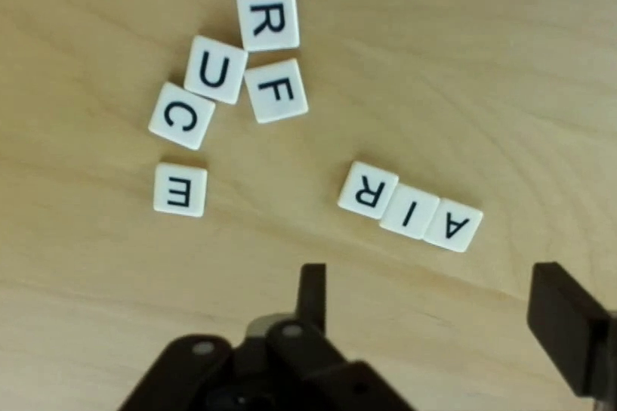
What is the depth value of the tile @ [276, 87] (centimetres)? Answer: 19.2 centimetres from the camera.
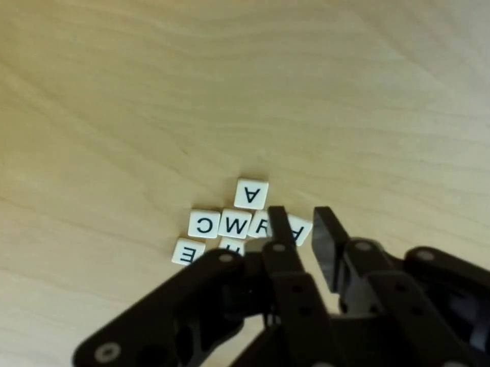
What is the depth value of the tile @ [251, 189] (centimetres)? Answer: 22.6 centimetres from the camera.
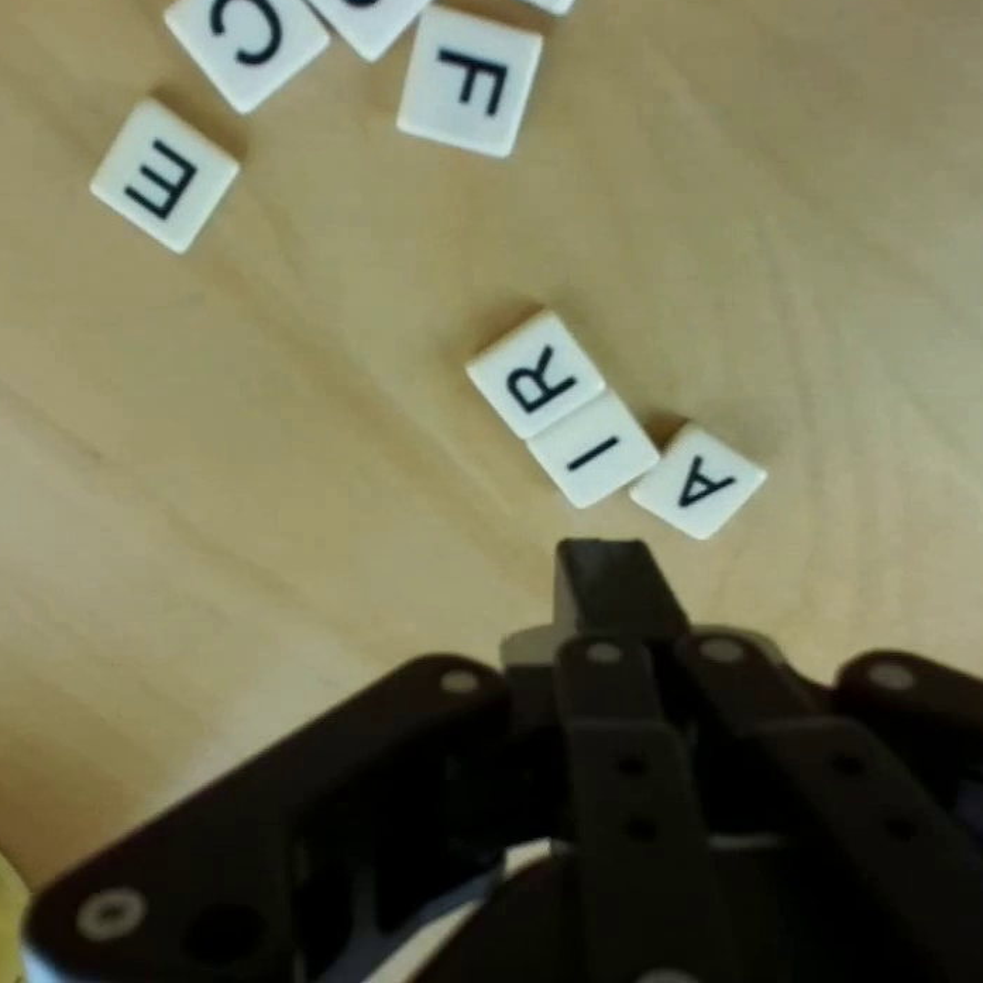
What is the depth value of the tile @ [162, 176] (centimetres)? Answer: 17.0 centimetres from the camera.
